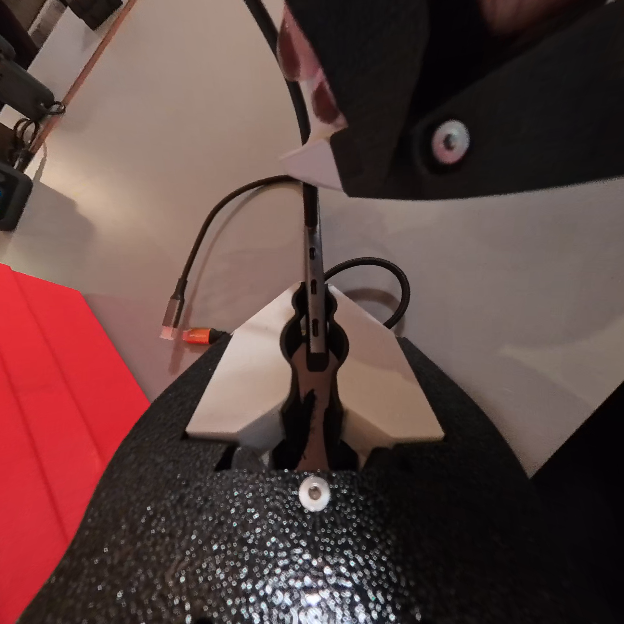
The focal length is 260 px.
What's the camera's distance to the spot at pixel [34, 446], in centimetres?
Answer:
around 11.7 cm
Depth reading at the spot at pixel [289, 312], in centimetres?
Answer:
around 10.8 cm
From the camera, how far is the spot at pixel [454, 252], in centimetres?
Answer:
around 14.8 cm
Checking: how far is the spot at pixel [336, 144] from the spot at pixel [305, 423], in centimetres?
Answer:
around 14.4 cm
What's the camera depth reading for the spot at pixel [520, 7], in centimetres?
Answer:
around 3.7 cm
